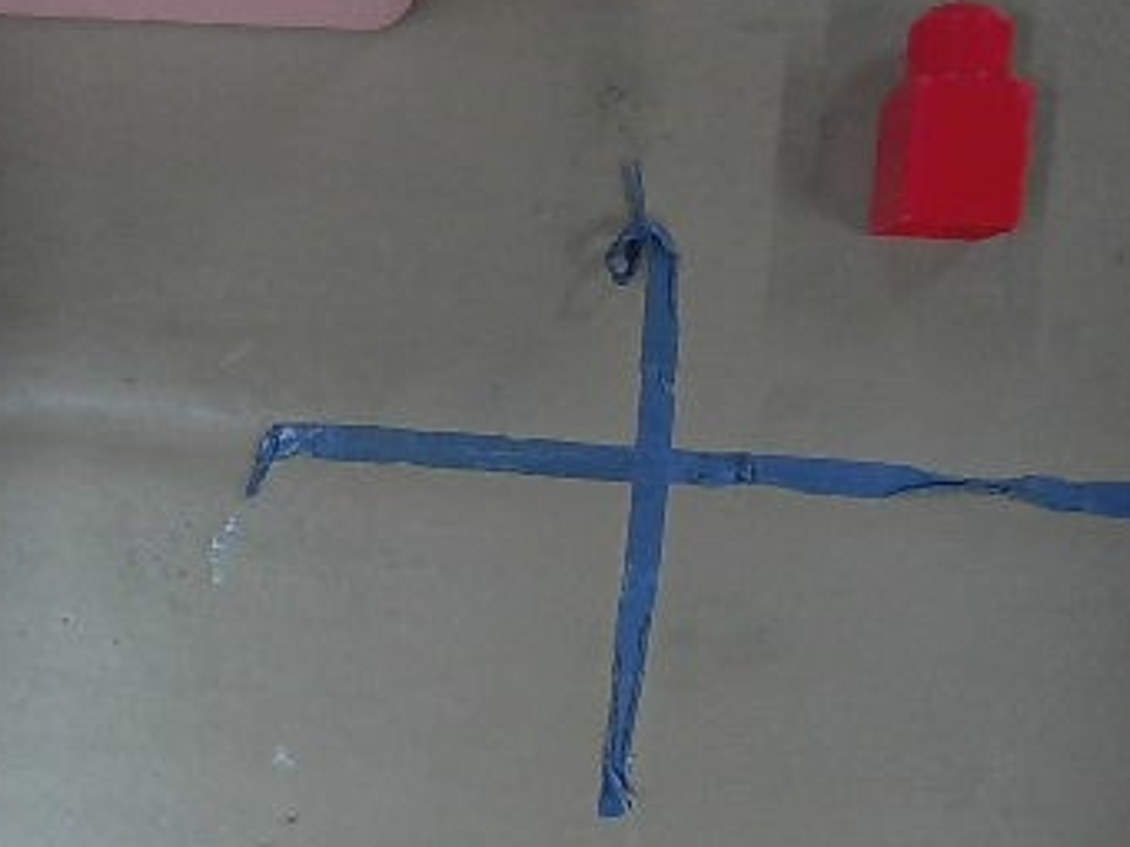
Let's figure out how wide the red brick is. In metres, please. 0.037
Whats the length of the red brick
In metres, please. 0.062
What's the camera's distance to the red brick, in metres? 0.392
